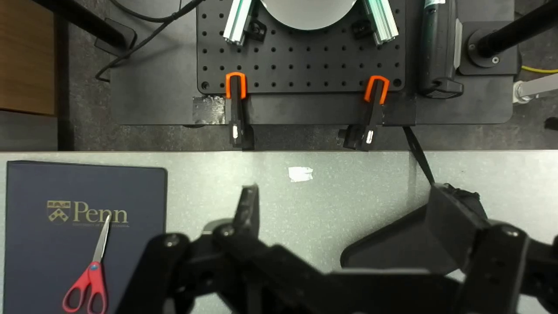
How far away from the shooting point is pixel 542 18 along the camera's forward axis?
355mm

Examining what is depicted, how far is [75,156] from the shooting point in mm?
561

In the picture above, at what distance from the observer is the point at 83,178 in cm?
54.7

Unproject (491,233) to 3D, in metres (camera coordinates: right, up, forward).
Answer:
(0.074, -0.027, 0.113)

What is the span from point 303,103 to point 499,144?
113.5cm

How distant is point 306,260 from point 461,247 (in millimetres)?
443

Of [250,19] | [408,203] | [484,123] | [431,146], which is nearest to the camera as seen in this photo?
[250,19]

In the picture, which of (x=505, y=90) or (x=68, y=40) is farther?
(x=68, y=40)

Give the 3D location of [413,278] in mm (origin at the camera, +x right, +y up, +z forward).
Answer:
(39, -36, 94)

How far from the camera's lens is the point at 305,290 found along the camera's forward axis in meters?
0.081

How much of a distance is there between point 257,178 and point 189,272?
44.1cm

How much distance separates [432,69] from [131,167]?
0.496 metres

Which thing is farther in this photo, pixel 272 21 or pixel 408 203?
pixel 408 203

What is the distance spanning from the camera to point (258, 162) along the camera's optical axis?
21.60 inches

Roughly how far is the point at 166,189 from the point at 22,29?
1024 millimetres

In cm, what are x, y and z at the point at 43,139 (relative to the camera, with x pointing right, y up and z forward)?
(-90.0, 6.9, 121.6)

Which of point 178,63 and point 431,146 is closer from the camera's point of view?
point 178,63

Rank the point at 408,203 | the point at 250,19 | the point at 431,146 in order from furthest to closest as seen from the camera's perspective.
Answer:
1. the point at 431,146
2. the point at 408,203
3. the point at 250,19

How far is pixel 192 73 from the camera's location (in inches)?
19.32

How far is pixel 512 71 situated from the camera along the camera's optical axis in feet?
1.530

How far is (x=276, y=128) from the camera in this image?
1283 millimetres

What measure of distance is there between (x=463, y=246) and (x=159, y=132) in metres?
1.335

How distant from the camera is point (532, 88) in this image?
0.888 m
